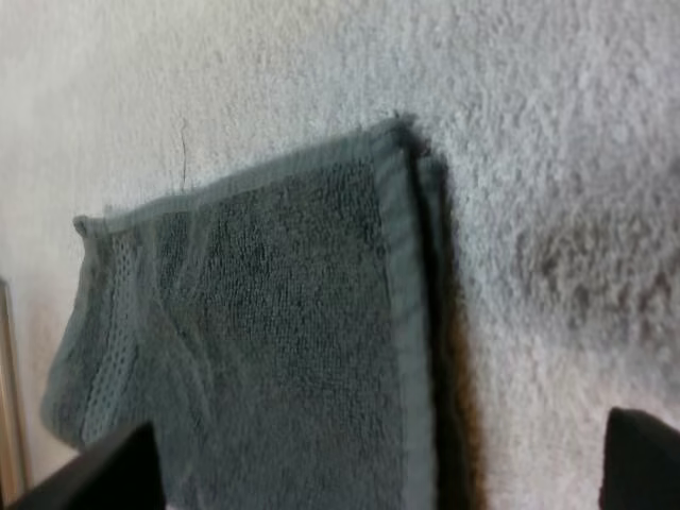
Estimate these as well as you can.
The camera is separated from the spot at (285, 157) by 24cm.
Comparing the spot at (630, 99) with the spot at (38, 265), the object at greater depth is the spot at (38, 265).
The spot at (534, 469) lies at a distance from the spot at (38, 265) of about 47cm.
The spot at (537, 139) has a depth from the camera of 16cm.
